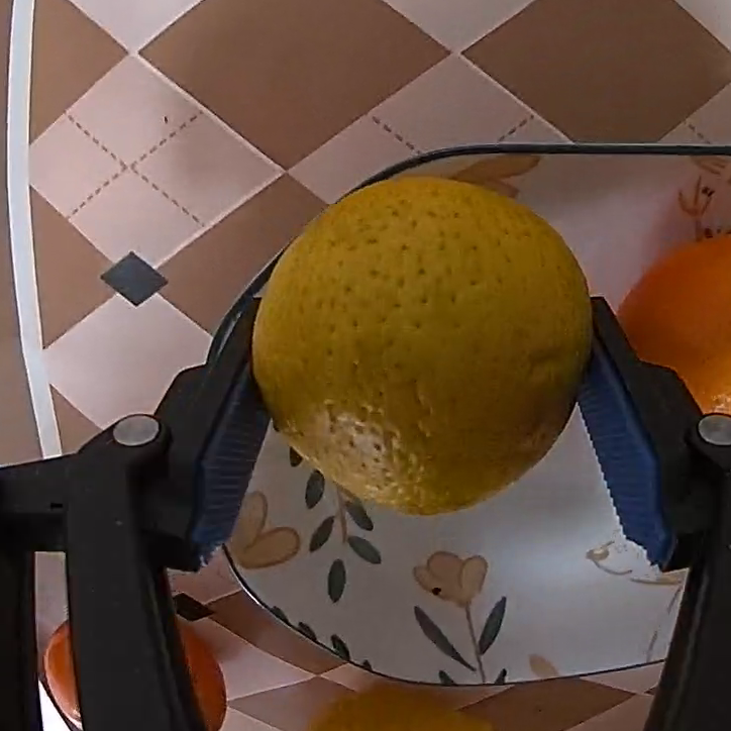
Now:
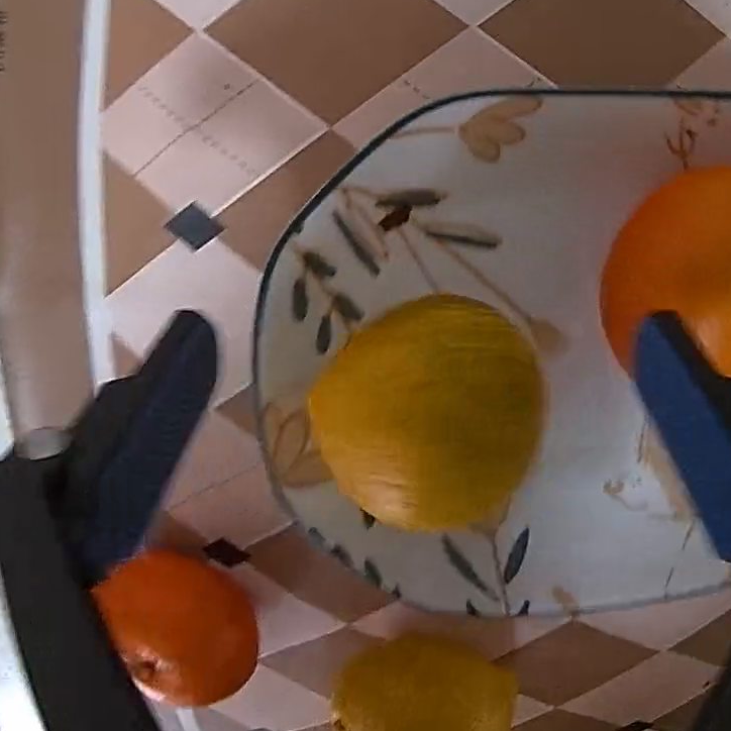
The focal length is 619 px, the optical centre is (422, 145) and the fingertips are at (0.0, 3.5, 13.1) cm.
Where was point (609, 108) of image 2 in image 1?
[617, 165]
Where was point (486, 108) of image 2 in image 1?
[475, 164]
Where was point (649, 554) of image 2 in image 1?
[632, 619]
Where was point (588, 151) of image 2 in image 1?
[589, 209]
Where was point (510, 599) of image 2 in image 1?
[486, 668]
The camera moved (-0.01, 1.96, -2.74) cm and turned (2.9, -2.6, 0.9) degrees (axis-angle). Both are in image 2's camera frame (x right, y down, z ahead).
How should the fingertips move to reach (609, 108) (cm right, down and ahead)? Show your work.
In image 1: (617, 165)
Lens distortion: small
With the camera's turn undone = (617, 165) rotated by (-2.9, 2.6, -0.9) degrees = (649, 194)
Shift in y = 194 - 108 = 86 px
Pixels from centre = 194 - 145 = 49 px
Depth = (focal length × move down - pixels from centre × move ahead) / shift = (619 × 1.96 - 49 × (-2.74)) / 86 = (1213.24 - (-134.26)) / 86 = 1347.5 / 86 = 15.7 cm
Right of the camera ≈ 4.9 cm
Down from the camera ≈ -1.0 cm
Offset = (right, down, depth) - fingertips = (4.9, -1.0, 15.7) - (0.0, 3.5, 13.1) = (4.9, -4.5, 2.6) cm
Would closing now pinch that exact spot? no
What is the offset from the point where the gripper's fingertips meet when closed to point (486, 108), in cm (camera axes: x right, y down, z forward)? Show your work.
In image 1: (475, 164)
Lens distortion: small
With the camera's turn undone = (475, 164) rotated by (-2.9, 2.6, -0.9) degrees = (504, 195)
Shift in y = 195 - 108 = 87 px
Pixels from centre = 195 - 145 = 50 px
Depth = (focal length × move down - pixels from centre × move ahead) / shift = (619 × 1.96 - 50 × (-2.74)) / 87 = (1213.24 - (-137)) / 87 = 1350.24 / 87 = 15.5 cm
Right of the camera = (x - centre x) × depth / focal length = (486 - 422) × 15.5 / 619 = 1.6 cm
Down from the camera = (y - centre y) × depth / focal length = (108 - 145) × 15.5 / 619 = -0.9 cm
Offset = (right, down, depth) - fingertips = (1.6, -0.9, 15.5) - (0.0, 3.5, 13.1) = (1.6, -4.4, 2.4) cm
Would closing now pinch that exact spot? no
